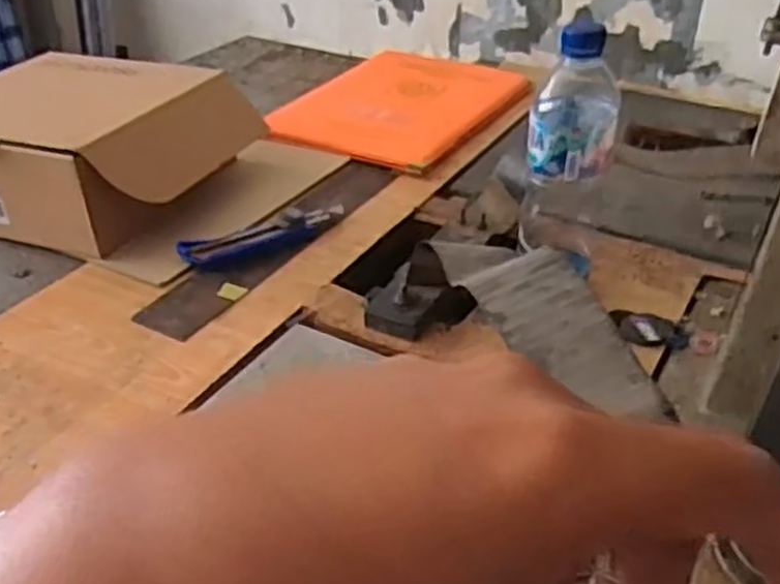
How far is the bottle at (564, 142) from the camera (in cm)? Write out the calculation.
Edges: (584, 12), (534, 245)
Real size ≈ 19.1 cm
Apparent size = √((584 - 534)² + (245 - 12)²) = 238 px
Focal length ≈ 800 px
Distance from the camera = focal length · real size / apparent size = 800 · 19.1 / 238 = 64.2 cm
